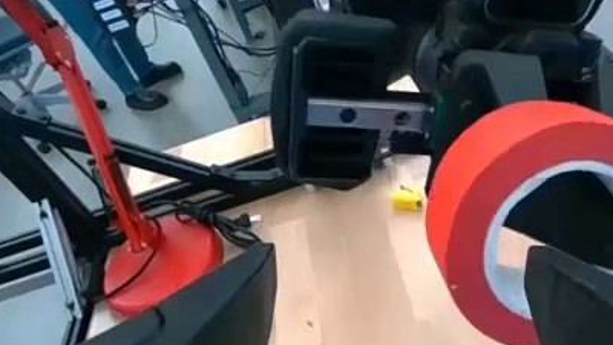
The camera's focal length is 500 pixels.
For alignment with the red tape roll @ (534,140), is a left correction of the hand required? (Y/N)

N

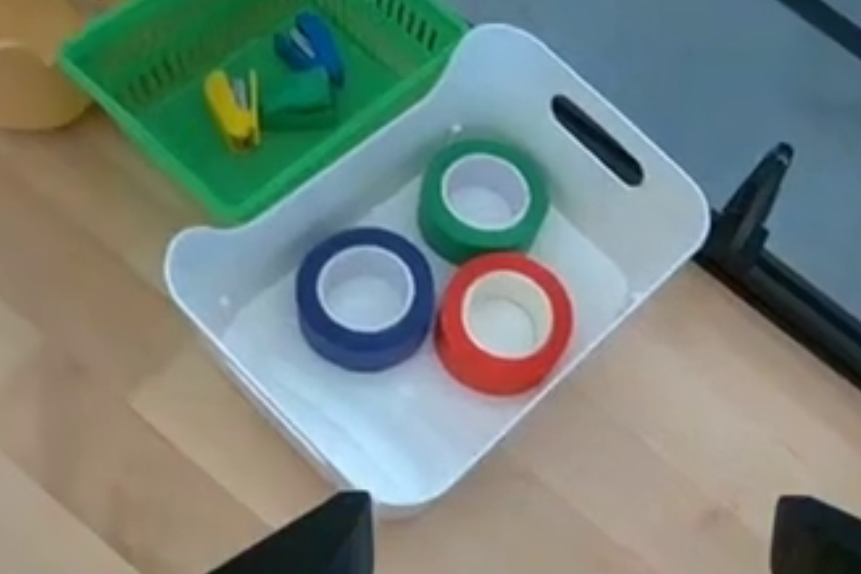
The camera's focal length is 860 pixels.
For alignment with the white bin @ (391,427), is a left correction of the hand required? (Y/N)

Y

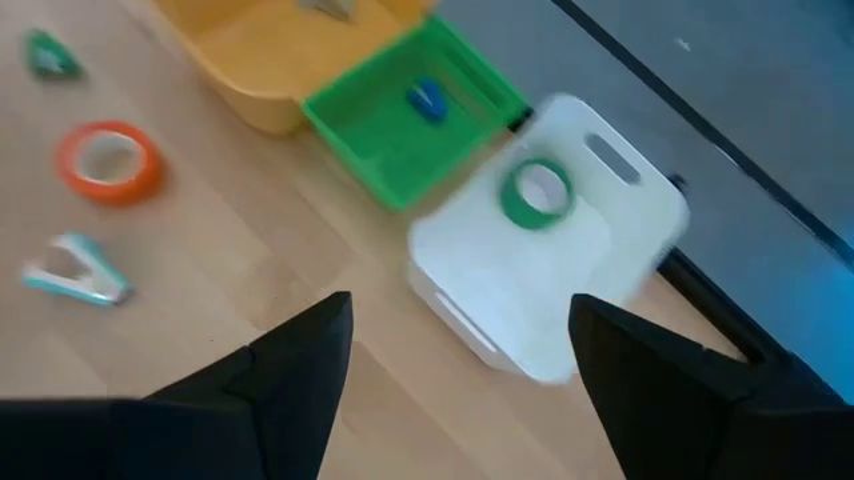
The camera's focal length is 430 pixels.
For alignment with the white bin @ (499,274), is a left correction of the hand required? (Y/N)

N

